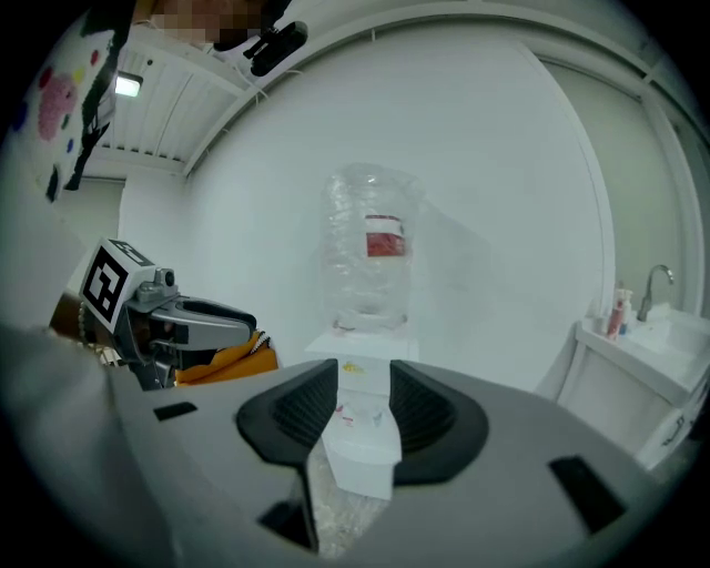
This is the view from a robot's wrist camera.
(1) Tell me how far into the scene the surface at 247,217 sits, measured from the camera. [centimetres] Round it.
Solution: 102cm
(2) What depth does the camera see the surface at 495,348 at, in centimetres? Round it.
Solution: 52cm
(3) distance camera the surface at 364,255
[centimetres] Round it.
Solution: 39cm
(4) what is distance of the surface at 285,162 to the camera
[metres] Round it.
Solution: 0.84m
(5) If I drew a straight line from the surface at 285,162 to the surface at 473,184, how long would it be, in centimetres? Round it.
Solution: 100cm
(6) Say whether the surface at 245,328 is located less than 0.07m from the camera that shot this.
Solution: No
